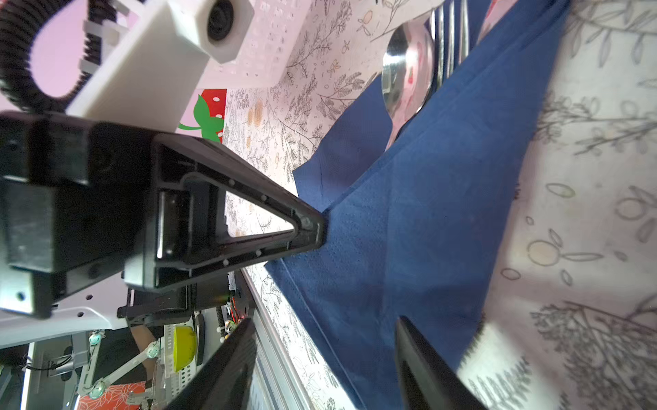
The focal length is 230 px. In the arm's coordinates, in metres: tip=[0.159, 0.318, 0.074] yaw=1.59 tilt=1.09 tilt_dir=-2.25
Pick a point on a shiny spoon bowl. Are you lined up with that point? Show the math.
Shiny spoon bowl: at (407, 74)
Going straight down, the gripper lands at: (398, 309)
Gap right in the picture ≈ 0.015 m
Gap up in the picture ≈ 0.117 m
Picture right, in the arm's axes = (cos(yaw), sin(yaw)) = (cos(1.59), sin(1.59)) = (-0.019, 1.000)
Picture up, in the arm's axes = (-sin(yaw), cos(yaw)) = (-1.000, -0.019)
Move = gap right × picture right + gap up × picture up = 0.015 × (-0.019, 1.000) + 0.117 × (-1.000, -0.019) = (-0.117, 0.013) m
Target = tip + move = (0.159, 0.318) + (-0.117, 0.013) = (0.042, 0.331) m
Distance to move = √((-0.117)² + 0.013²) = 0.118 m
Lined up (within 0.02 m)? 0.118 ≥ 0.02, so no
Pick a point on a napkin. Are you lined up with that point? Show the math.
Napkin: at (407, 201)
Going straight down, the gripper lands at: (398, 309)
Gap right in the picture ≈ 0.013 m
Gap up in the picture ≈ 0.052 m
Picture right, in the arm's axes = (cos(yaw), sin(yaw)) = (cos(1.59), sin(1.59)) = (-0.019, 1.000)
Picture up, in the arm's axes = (-sin(yaw), cos(yaw)) = (-1.000, -0.019)
Move = gap right × picture right + gap up × picture up = 0.013 × (-0.019, 1.000) + 0.052 × (-1.000, -0.019) = (-0.052, 0.012) m
Target = tip + move = (0.159, 0.318) + (-0.052, 0.012) = (0.107, 0.330) m
Distance to move = √((-0.052)² + 0.012²) = 0.053 m
Lined up (within 0.02 m)? 0.053 ≥ 0.02, so no
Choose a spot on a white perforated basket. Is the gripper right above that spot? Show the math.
White perforated basket: at (256, 69)
Going straight down, the gripper lands at: (398, 309)
Gap right in the picture ≈ -0.142 m
Gap up in the picture ≈ 0.200 m
Picture right, in the arm's axes = (cos(yaw), sin(yaw)) = (cos(1.59), sin(1.59)) = (-0.019, 1.000)
Picture up, in the arm's axes = (-sin(yaw), cos(yaw)) = (-1.000, -0.019)
Move = gap right × picture right + gap up × picture up = -0.142 × (-0.019, 1.000) + 0.200 × (-1.000, -0.019) = (-0.197, -0.146) m
Target = tip + move = (0.159, 0.318) + (-0.197, -0.146) = (-0.038, 0.172) m
Distance to move = √((-0.197)² + (-0.146)²) = 0.245 m
Lined up (within 0.02 m)? 0.245 ≥ 0.02, so no
